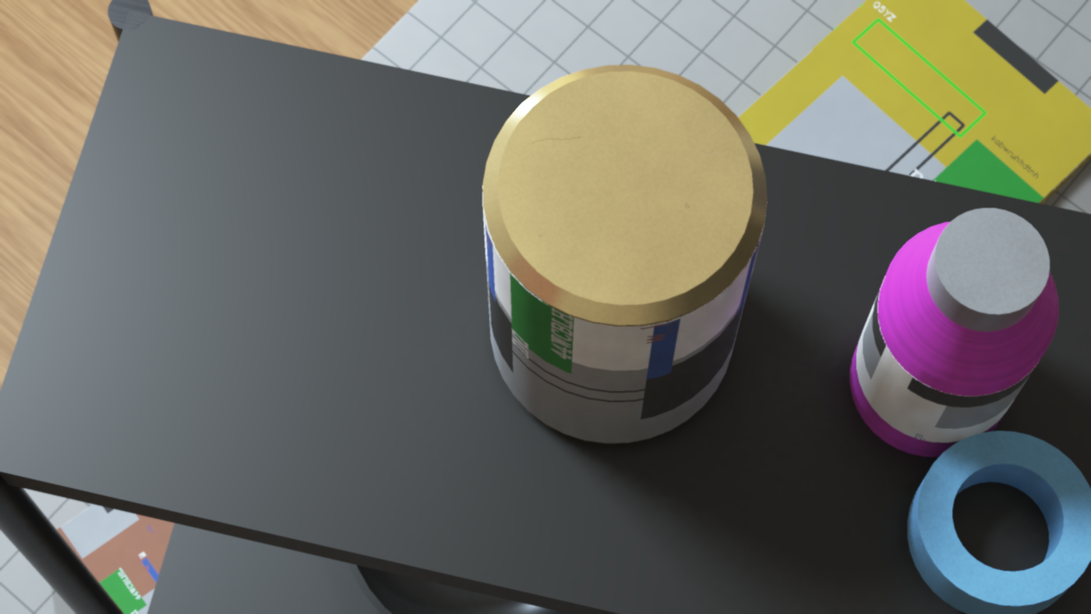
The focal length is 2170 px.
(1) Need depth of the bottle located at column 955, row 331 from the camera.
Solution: 57.6 cm
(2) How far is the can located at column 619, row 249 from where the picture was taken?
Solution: 55.4 cm
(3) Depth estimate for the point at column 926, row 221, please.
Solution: 67.6 cm
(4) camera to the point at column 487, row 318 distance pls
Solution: 66.4 cm
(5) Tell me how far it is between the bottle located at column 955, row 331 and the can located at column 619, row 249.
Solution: 9.5 cm
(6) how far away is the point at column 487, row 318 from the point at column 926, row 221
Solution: 14.0 cm
